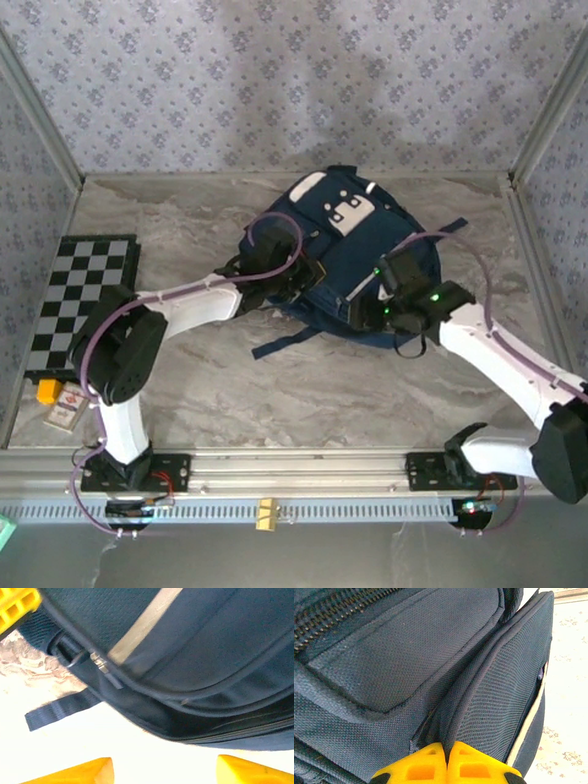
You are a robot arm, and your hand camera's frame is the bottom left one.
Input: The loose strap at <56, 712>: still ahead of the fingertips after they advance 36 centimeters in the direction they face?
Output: no
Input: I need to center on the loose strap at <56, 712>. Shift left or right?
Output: left
